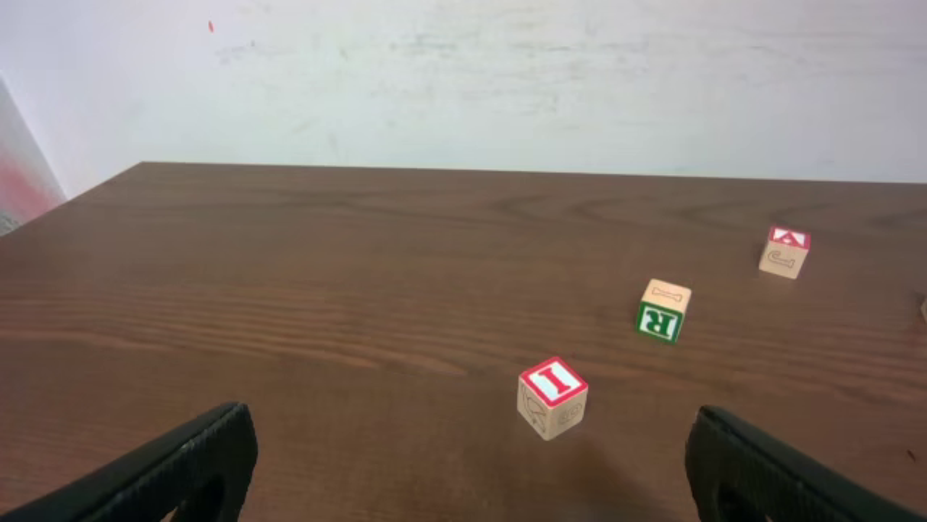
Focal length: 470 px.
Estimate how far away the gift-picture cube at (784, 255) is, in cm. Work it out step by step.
Physical size: about 3.9 cm
Edges: (779, 275), (791, 230)
Size in pixels = sqrt((791 - 779)^2 + (275 - 230)^2) = 47 px
Depth = focal length * physical size / size in pixels = 470 * 3.9 / 47 = 39.0 cm
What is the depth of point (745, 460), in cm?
7.6
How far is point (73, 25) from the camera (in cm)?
60.1
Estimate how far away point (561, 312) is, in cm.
36.8
